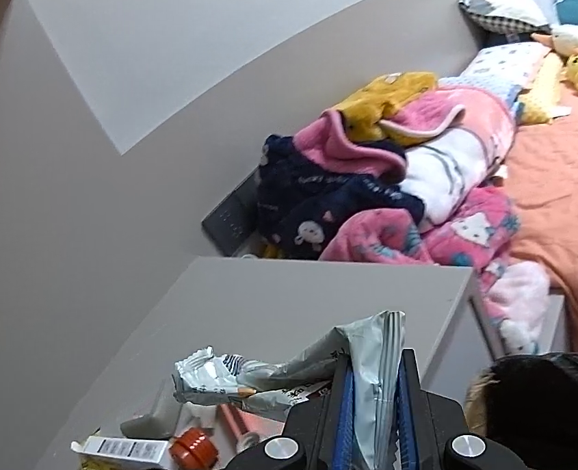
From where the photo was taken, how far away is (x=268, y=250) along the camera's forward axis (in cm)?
76.3

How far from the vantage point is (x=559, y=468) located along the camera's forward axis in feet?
1.134

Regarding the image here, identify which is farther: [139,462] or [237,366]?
[139,462]

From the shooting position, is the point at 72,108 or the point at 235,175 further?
the point at 235,175

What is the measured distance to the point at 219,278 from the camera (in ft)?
1.968

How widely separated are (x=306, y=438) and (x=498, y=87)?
1168 millimetres

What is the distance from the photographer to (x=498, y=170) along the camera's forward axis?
2.816 ft

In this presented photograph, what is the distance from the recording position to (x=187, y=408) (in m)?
0.410

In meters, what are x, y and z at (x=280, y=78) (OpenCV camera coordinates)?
(-0.028, -0.325, 0.836)

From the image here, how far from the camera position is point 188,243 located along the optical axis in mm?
707

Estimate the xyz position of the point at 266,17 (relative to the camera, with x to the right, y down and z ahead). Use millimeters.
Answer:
(-66, -456, 805)

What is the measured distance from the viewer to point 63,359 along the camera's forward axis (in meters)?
0.554

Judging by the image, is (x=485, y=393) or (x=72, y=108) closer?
(x=485, y=393)

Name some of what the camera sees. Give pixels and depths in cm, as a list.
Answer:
- grey nightstand (307, 308): 43.4 cm
- crumpled silver snack wrapper (369, 390): 10.3 cm

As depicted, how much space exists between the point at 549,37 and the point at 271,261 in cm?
138.0

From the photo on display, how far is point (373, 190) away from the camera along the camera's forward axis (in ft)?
1.911

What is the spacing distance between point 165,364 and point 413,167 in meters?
0.506

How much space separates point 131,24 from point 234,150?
1.011 ft
